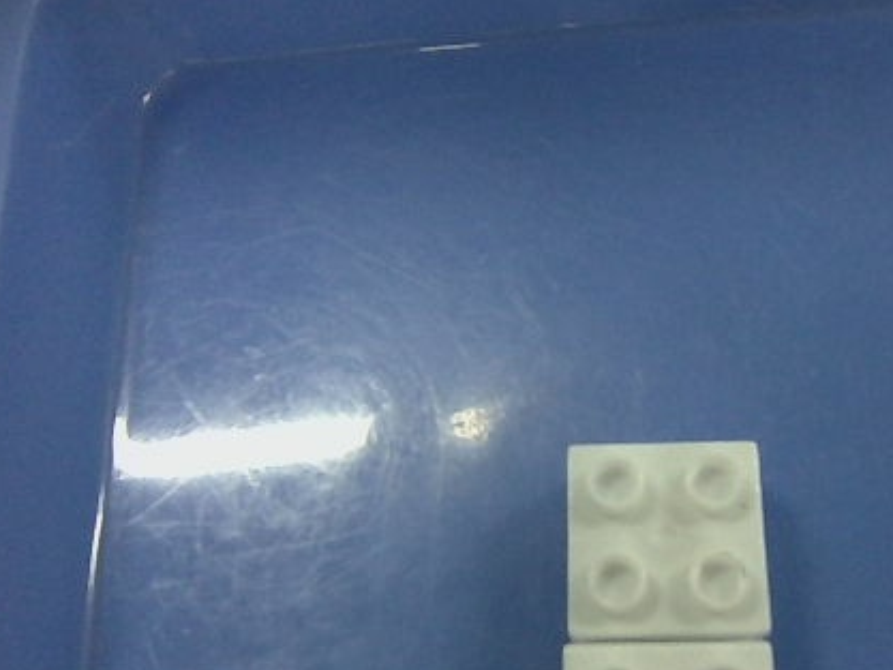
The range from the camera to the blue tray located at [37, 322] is 183 mm.
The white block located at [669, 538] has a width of 31 mm.
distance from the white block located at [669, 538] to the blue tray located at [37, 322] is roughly 122 mm
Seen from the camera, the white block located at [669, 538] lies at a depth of 160 mm.
